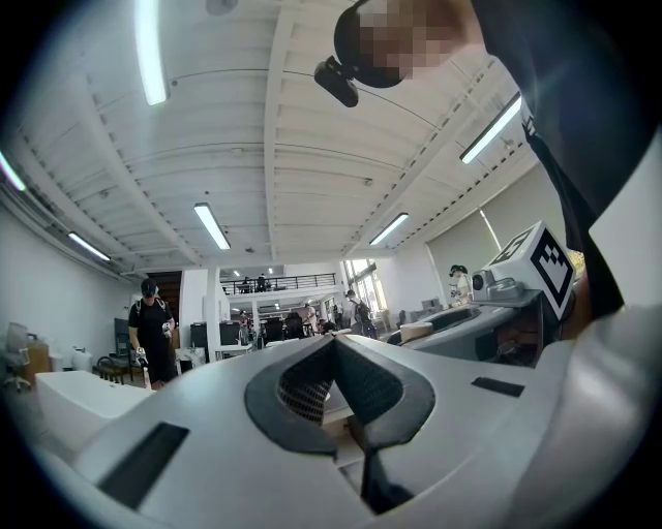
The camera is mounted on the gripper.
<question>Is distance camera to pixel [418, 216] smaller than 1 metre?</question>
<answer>No</answer>
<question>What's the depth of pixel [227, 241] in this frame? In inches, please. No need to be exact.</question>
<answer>96 inches</answer>
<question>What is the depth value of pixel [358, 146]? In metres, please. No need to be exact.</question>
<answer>1.61 metres</answer>
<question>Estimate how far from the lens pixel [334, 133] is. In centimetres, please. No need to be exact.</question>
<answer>143 centimetres</answer>
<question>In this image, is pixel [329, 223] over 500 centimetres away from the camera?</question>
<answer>No</answer>
